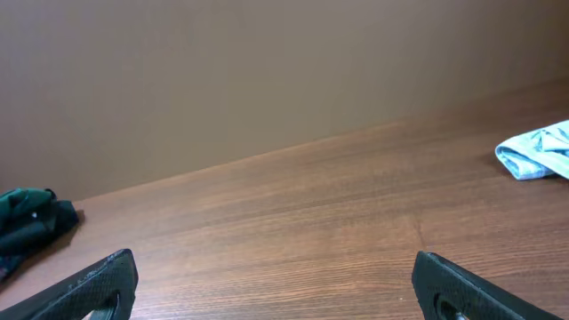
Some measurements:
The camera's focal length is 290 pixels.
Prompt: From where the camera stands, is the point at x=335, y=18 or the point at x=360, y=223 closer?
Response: the point at x=360, y=223

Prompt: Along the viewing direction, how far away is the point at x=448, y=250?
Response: 28.8 centimetres

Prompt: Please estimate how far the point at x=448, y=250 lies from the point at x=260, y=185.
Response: 31.7 centimetres

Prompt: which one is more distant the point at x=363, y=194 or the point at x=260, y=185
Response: the point at x=260, y=185

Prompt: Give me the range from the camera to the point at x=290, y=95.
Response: 57.3 centimetres

